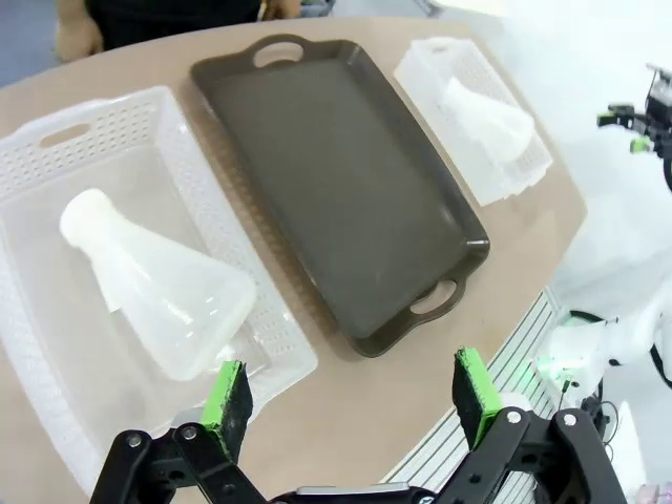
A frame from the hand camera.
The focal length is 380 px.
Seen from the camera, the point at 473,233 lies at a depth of 53.0 centimetres.
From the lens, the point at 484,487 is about 6.8 centimetres away.
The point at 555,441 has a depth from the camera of 8.3 centimetres.
